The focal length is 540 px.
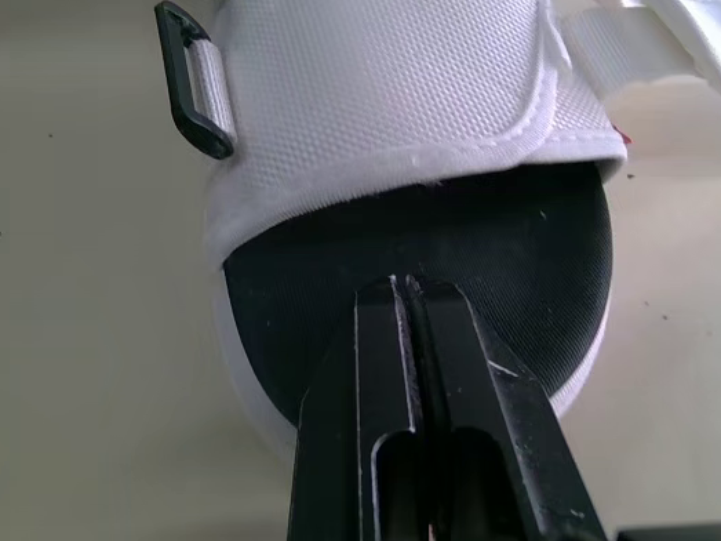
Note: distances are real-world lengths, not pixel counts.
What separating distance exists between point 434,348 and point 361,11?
7.2 centimetres

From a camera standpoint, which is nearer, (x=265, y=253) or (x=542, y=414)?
(x=542, y=414)

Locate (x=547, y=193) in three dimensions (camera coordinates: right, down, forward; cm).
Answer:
(4.0, -1.6, 11.3)

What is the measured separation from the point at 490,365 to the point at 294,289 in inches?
1.72

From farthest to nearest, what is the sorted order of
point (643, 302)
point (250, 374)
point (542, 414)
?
point (643, 302) → point (250, 374) → point (542, 414)

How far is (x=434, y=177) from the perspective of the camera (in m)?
0.09

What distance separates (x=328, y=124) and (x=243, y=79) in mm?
26

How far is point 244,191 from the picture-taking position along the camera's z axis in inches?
3.88

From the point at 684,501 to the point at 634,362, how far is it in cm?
3.1

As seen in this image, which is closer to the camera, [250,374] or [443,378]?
[443,378]

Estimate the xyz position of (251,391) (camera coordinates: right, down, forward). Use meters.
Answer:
(-0.020, 0.022, 0.098)

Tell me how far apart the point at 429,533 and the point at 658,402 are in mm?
82

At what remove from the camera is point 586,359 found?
0.10 m

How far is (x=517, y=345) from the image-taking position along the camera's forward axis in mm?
99

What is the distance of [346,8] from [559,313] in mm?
73

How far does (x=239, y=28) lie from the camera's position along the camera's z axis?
11.6cm

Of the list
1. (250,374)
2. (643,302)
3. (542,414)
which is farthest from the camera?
(643,302)

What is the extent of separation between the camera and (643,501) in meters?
0.11

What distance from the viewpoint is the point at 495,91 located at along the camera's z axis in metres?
0.10

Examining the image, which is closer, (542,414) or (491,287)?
(542,414)

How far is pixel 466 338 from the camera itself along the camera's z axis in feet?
0.23

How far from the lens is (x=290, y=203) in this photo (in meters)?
0.09

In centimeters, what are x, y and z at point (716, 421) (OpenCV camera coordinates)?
(7.8, 3.3, 11.8)
